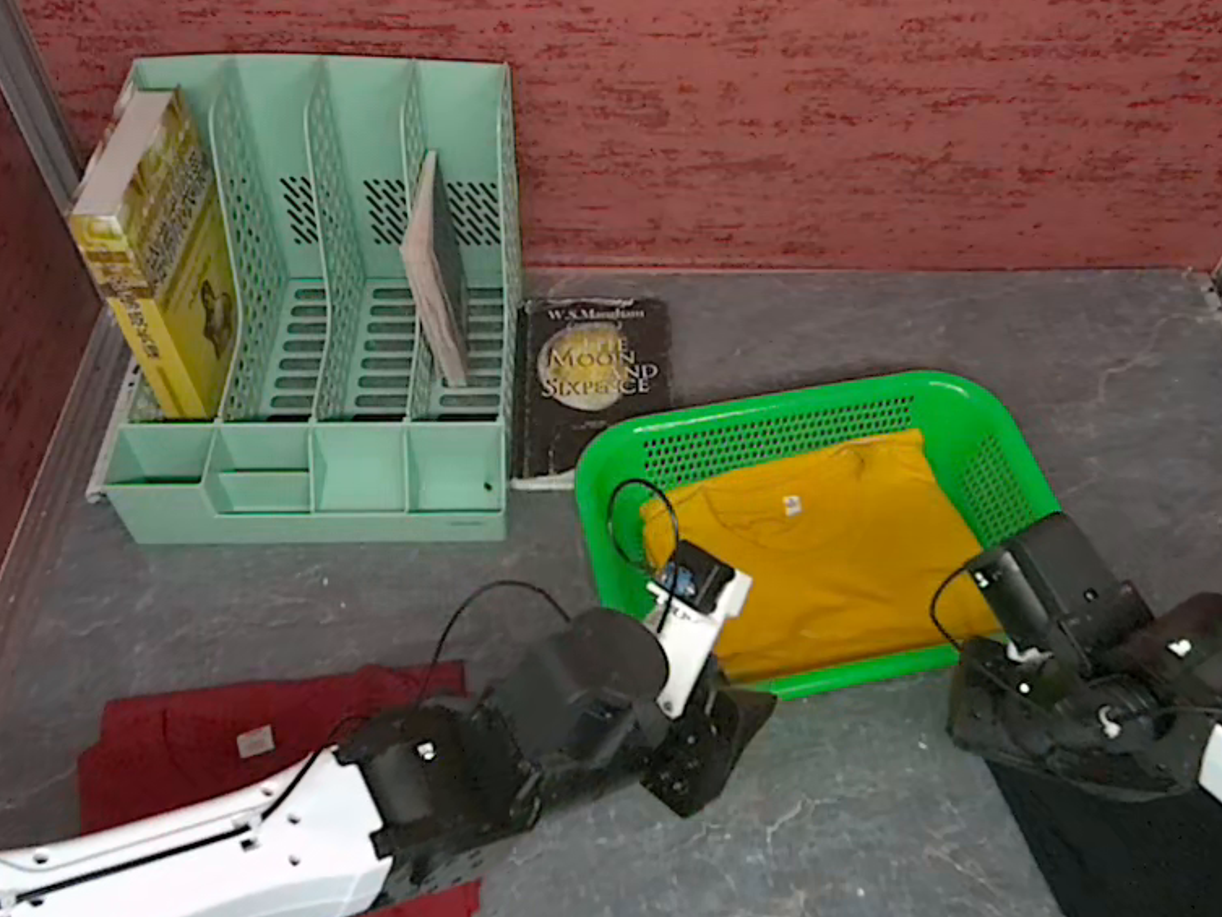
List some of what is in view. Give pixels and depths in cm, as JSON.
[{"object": "mint green desk organizer", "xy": [365, 210], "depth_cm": 115.3}, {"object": "yellow book", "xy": [150, 237], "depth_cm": 94.6}, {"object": "thin grey book", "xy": [430, 247], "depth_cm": 99.7}]
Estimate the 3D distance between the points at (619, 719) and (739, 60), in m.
0.686
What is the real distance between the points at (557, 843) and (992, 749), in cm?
33.4
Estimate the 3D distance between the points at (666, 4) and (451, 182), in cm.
27.0
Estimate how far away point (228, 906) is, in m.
0.489
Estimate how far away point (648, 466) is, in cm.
101.3
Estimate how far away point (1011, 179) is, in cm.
118.2
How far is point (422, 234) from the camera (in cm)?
100.8
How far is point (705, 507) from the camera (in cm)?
101.5
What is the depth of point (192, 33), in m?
1.047
